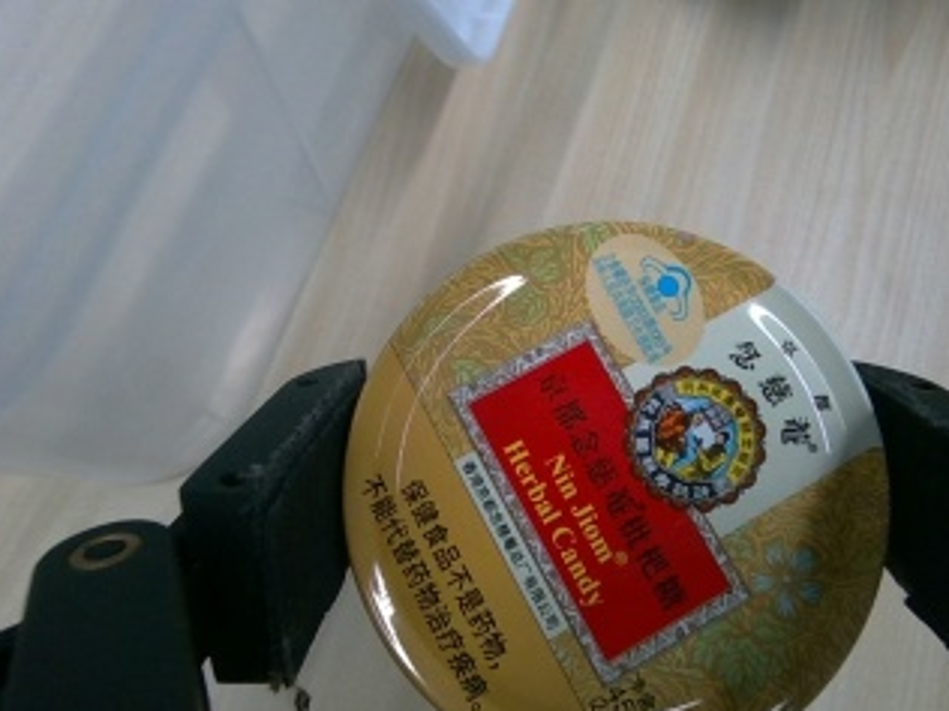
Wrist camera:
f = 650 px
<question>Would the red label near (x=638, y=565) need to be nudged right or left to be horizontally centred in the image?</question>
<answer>Left.</answer>
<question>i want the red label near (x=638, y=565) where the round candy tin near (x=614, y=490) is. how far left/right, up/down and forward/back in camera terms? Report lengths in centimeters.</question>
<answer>0.3cm to the left, 0.9cm up, 0.1cm forward.</answer>
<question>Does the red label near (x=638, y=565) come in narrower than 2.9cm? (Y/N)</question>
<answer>Y.</answer>
